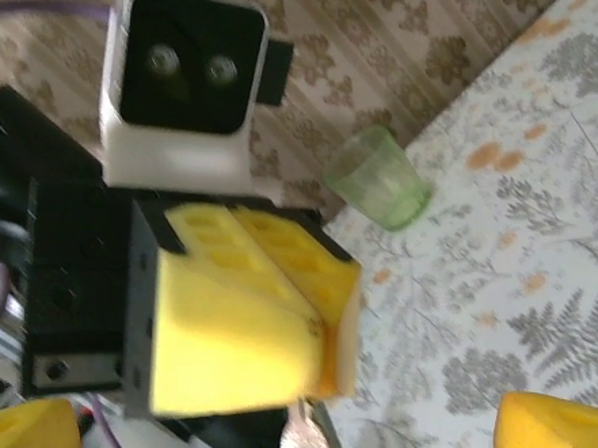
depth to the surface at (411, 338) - 44.5 centimeters
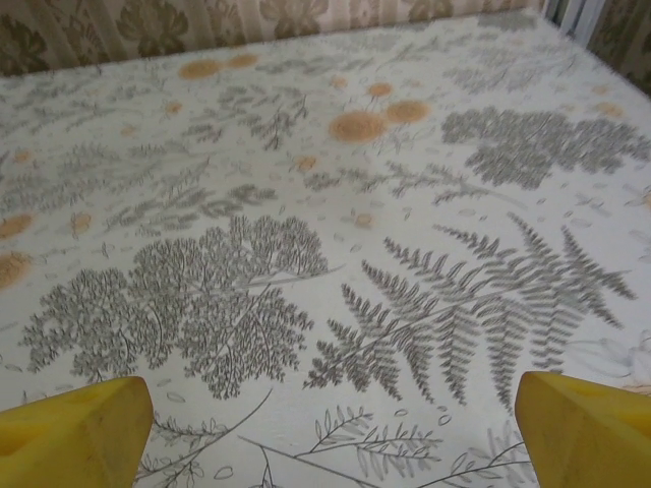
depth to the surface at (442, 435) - 15.2 centimeters
